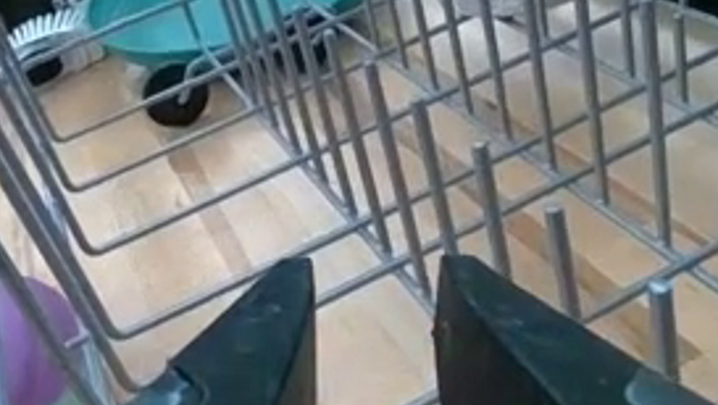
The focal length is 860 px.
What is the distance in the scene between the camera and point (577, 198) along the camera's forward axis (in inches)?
15.72

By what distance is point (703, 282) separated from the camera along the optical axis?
1.083 ft

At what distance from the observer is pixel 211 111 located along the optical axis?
0.552 metres

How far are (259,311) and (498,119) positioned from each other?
1.291 ft

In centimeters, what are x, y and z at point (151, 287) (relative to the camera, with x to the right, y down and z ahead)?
(-10.3, 4.2, 41.7)

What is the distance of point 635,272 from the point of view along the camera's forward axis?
1.160ft

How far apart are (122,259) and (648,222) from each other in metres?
0.261

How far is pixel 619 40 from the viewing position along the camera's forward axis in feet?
1.619

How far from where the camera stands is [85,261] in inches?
17.85

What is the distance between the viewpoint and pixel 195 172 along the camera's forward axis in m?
0.496

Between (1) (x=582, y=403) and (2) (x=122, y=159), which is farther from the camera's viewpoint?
(2) (x=122, y=159)

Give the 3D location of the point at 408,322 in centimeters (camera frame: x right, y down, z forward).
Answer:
(2.0, 5.0, 36.4)

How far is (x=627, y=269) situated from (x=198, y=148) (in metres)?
0.270

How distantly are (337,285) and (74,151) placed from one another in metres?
0.254

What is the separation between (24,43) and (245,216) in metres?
0.344

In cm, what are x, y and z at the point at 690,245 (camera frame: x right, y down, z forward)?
(13.5, 1.7, 35.9)

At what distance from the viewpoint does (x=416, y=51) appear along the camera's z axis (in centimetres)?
52.2

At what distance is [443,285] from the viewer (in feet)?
0.347

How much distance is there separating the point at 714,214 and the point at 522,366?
32.2 centimetres
